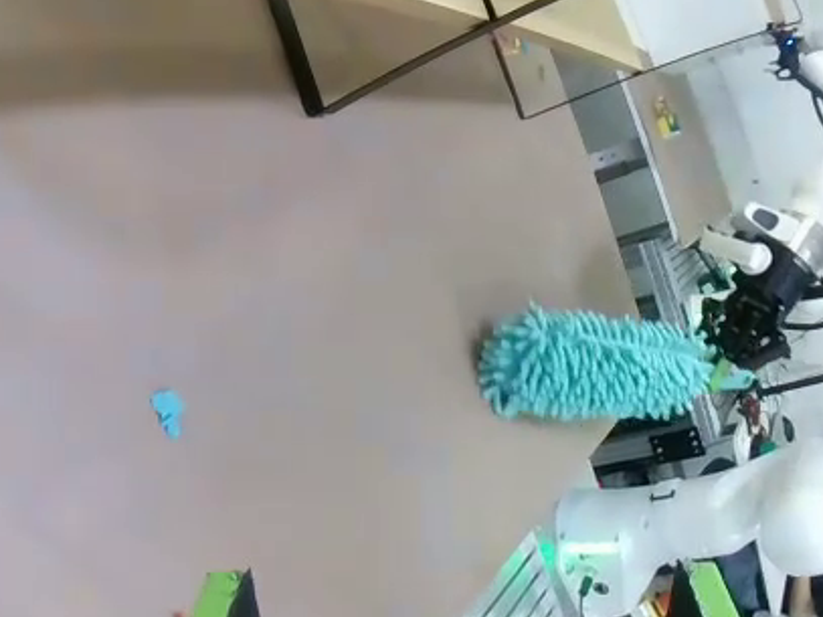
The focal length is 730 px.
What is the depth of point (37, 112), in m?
0.326
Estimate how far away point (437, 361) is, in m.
0.601
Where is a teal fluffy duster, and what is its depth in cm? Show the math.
Location: (567, 367)
Endpoints: (592, 417), (600, 315)
Size in pixels = √((600 - 592)² + (417 - 315)²) = 102 px
Real size ≈ 10.2 cm
Depth = focal length · real size / size in pixels = 730 · 10.2 / 102 = 73.0 cm
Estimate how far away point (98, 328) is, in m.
0.344
